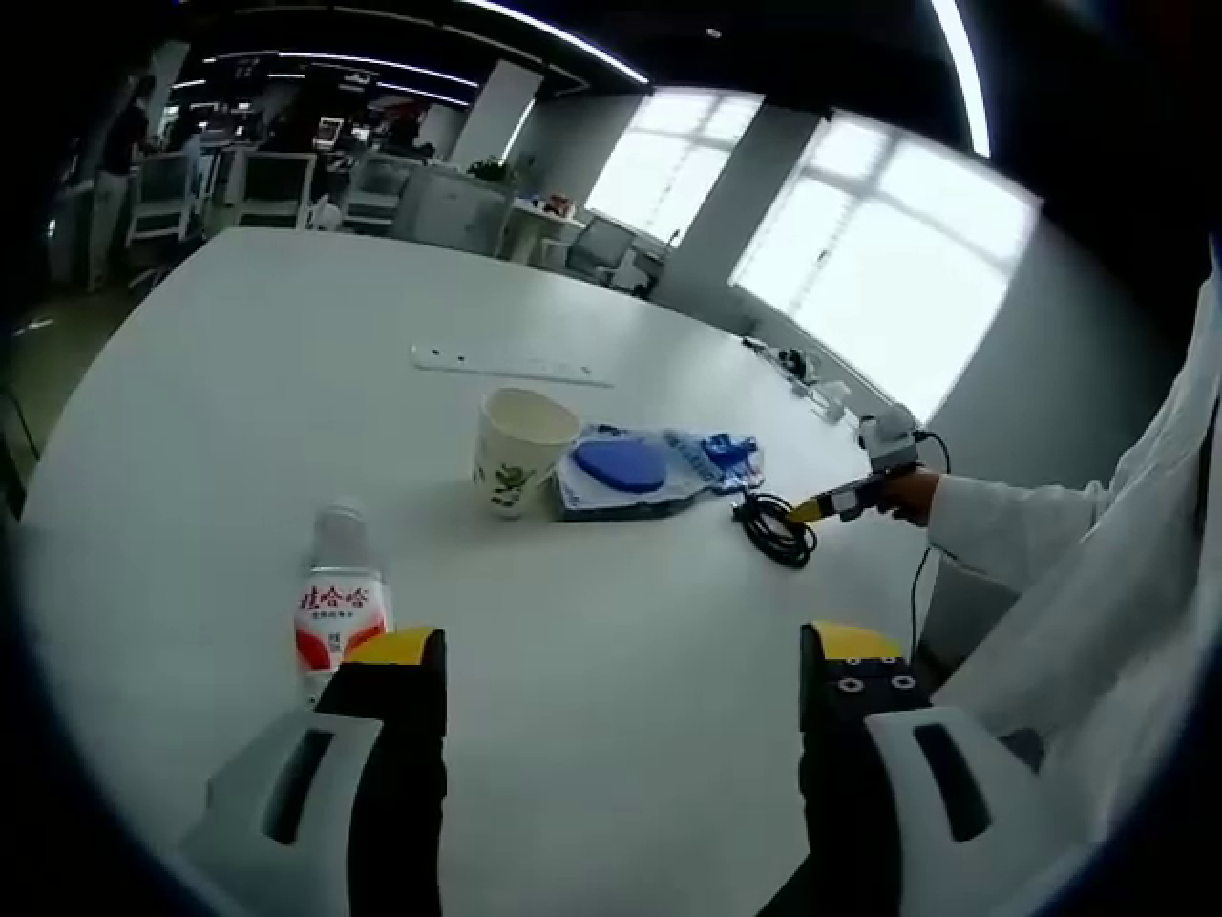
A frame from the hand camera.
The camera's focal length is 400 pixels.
If the bottle at (346,600) were slid straight up to the top edge of the photo, would it still be in the right half? Answer in JSON.
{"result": "no"}
By the rule that equal-sized things look smaller with distance, which of two equal-sized objects at these positions would seem smallest, the paper cup or the bottle at (346,600)? Answer in JSON.
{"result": "the paper cup"}
